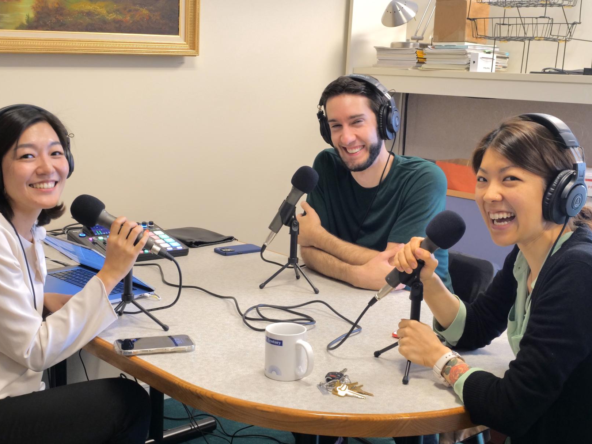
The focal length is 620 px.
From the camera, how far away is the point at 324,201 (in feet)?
7.03

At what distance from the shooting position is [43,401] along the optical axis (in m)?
1.32

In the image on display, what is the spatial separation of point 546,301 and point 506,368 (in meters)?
0.24

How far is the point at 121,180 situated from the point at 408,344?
1.75 meters

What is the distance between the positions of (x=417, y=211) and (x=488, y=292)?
0.48m

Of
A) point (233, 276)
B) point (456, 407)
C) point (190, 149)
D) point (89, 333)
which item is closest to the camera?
point (456, 407)

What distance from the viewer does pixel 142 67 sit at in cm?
262

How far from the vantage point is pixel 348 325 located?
4.89 feet

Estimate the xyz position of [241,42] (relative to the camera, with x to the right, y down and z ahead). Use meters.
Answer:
(-0.26, -0.84, 2.90)

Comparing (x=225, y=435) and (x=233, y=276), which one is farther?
(x=225, y=435)

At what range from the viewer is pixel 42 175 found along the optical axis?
1.42 meters

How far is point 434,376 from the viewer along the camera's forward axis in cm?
123

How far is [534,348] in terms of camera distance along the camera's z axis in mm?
1105

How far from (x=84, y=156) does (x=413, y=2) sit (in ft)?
5.60

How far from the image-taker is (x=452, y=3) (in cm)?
289

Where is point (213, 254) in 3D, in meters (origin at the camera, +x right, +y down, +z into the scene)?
(-0.28, 0.11, 2.09)

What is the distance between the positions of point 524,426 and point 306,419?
1.28 ft

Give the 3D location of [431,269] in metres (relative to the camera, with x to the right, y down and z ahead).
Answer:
(0.28, 0.10, 1.30)

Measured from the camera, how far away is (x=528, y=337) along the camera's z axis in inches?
44.4

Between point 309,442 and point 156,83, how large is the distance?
1.85 m

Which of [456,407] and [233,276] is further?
[233,276]

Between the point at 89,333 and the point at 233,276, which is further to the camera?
the point at 233,276

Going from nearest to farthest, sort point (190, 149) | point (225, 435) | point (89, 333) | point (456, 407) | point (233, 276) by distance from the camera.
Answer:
point (456, 407) < point (89, 333) < point (233, 276) < point (225, 435) < point (190, 149)
